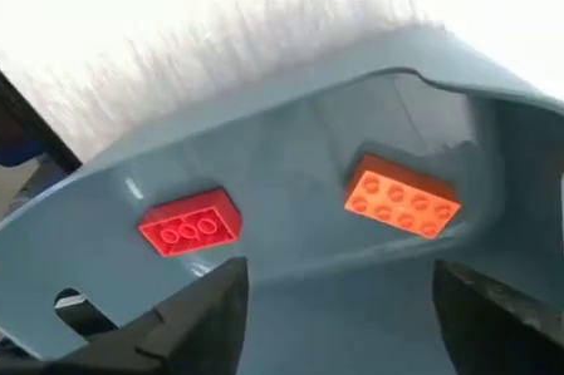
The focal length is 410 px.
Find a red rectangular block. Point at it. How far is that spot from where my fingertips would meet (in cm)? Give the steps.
Where the fingertips would meet: at (343, 277), depth ≈ 10.9 cm
Red rectangular block: at (191, 225), depth ≈ 28.1 cm
Forward = object depth - fingertip depth = 28.1 - 10.9 = 17.2 cm
Right of the fingertips ≈ -8.7 cm
Down from the fingertips ≈ -0.7 cm
Distance = √(forward² + right² + down²) = √(17.2² + (-8.7)² + (-0.7)²) = 19.3 cm
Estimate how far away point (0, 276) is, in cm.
20.0
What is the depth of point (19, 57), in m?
0.246
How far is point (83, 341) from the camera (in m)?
0.250
